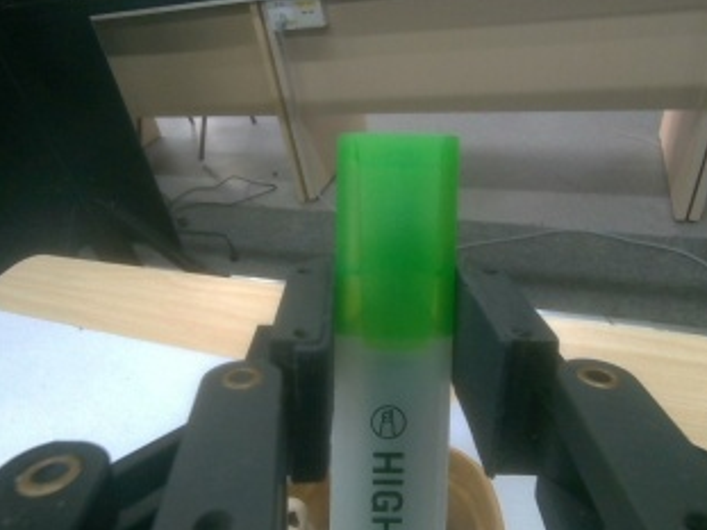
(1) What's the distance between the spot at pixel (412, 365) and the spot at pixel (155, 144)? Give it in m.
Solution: 2.830m
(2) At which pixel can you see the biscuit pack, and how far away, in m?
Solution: I don't see the biscuit pack anywhere in the frame.
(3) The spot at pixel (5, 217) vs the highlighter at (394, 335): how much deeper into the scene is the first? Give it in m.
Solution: 1.113m
